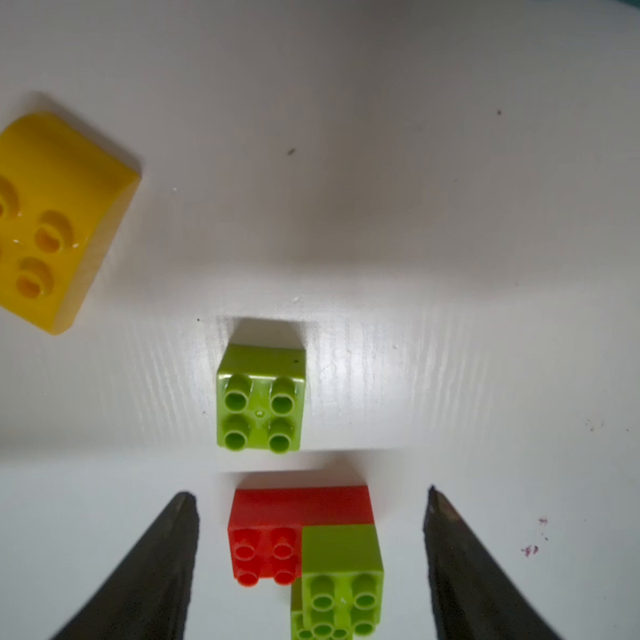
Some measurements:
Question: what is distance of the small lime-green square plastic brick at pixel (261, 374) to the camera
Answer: About 128 mm.

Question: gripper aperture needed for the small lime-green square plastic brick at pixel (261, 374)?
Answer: The small lime-green square plastic brick at pixel (261, 374): about 31 mm.

